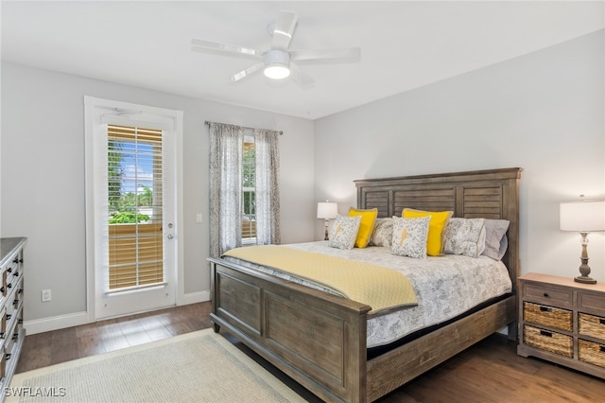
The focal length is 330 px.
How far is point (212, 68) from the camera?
3.44 metres

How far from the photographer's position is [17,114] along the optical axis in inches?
130

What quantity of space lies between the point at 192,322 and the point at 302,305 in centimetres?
200

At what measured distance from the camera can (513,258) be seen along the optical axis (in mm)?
3186

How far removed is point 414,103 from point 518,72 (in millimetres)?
1140

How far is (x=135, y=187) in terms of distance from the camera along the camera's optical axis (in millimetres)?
3973

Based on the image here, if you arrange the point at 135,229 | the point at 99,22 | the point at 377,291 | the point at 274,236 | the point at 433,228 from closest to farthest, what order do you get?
1. the point at 377,291
2. the point at 99,22
3. the point at 433,228
4. the point at 135,229
5. the point at 274,236

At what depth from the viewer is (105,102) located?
3.76 m

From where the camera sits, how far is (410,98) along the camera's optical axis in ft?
13.6

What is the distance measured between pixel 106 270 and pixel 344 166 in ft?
11.2

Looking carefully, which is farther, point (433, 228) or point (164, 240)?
point (164, 240)

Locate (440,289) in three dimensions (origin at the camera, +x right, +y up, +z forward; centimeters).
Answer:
(101, -64, 245)

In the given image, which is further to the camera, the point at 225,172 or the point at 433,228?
the point at 225,172

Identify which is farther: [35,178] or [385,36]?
[35,178]

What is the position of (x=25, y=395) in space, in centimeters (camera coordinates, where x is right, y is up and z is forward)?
(-191, -134, 231)

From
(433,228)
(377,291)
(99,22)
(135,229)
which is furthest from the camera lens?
(135,229)

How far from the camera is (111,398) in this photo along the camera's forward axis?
2275 mm

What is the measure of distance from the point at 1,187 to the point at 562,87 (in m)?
5.28

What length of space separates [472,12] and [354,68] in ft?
4.09

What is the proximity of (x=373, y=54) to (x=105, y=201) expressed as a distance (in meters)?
3.28

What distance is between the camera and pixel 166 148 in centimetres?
421

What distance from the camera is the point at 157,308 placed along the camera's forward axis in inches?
162

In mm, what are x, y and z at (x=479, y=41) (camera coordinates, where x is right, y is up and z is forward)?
(1512, 1367, 2855)
